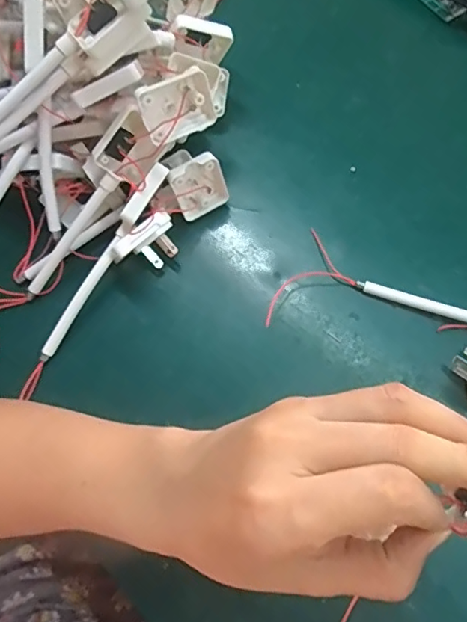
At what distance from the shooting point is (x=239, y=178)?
1.353 ft

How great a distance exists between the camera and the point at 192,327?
380 millimetres

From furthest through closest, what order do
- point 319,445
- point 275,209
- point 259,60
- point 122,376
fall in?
1. point 259,60
2. point 275,209
3. point 122,376
4. point 319,445

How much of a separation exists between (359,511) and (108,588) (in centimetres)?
32.7

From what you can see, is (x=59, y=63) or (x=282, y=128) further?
(x=282, y=128)

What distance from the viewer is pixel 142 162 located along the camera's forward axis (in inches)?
13.88

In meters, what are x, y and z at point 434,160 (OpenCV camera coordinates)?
(0.162, -0.122, 0.400)

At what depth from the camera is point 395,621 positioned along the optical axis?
0.313 metres

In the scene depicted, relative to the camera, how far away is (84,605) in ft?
1.385

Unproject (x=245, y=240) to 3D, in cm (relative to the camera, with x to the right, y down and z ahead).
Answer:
(1.0, -5.5, 39.6)

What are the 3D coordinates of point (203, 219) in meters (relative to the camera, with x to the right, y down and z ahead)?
(-0.023, -0.072, 0.400)

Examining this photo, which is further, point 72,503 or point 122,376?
point 122,376

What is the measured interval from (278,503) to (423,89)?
38.4cm

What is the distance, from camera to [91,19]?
298mm

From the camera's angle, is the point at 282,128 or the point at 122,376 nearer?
the point at 122,376

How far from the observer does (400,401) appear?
18.6 centimetres

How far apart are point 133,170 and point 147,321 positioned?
108 mm

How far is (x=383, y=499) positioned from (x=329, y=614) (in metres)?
0.190

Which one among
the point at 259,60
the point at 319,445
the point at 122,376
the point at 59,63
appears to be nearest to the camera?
the point at 319,445

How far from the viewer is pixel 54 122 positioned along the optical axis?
348 millimetres

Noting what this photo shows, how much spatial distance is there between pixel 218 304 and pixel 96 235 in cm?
10.7

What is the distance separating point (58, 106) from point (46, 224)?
0.083 meters

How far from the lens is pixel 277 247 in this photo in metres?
0.395
